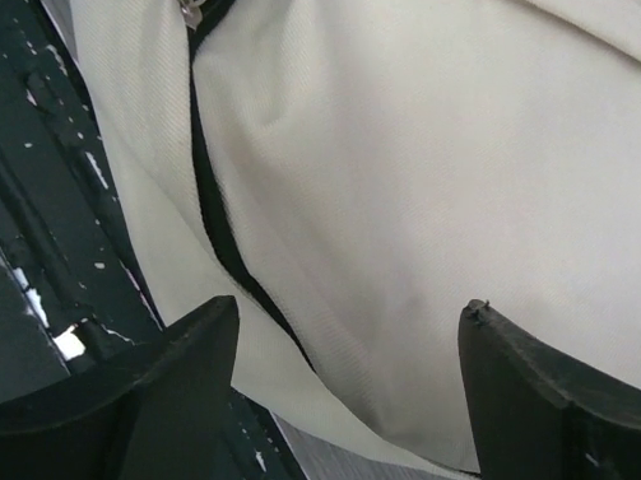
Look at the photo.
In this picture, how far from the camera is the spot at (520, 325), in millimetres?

199

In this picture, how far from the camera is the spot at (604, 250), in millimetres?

211

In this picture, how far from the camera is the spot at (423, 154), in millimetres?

185

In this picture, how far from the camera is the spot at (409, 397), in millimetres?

183

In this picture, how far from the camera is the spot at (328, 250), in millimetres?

173

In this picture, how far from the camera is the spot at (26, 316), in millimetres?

240

